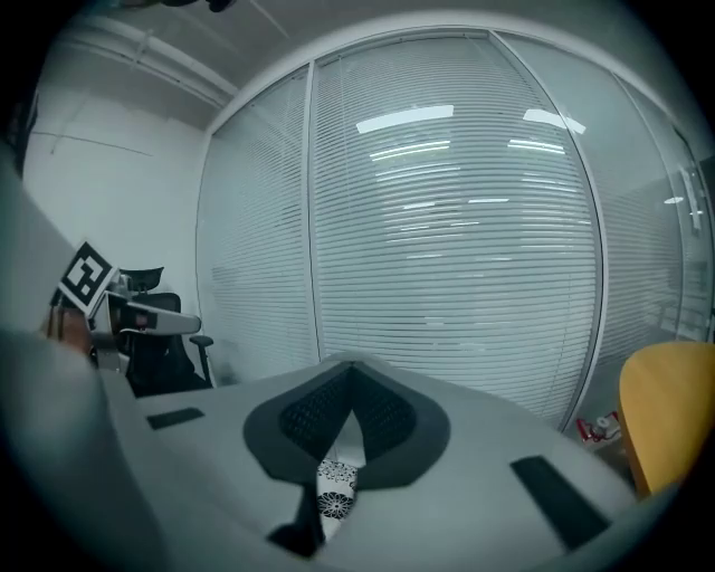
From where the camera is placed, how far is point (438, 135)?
406mm

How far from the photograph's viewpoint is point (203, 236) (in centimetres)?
90.1
